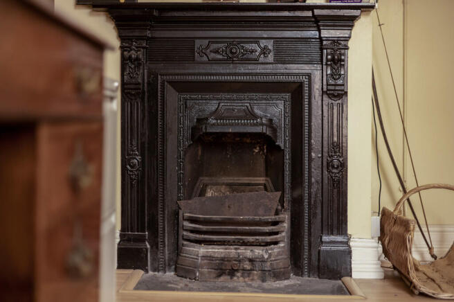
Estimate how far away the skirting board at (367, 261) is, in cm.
270.0
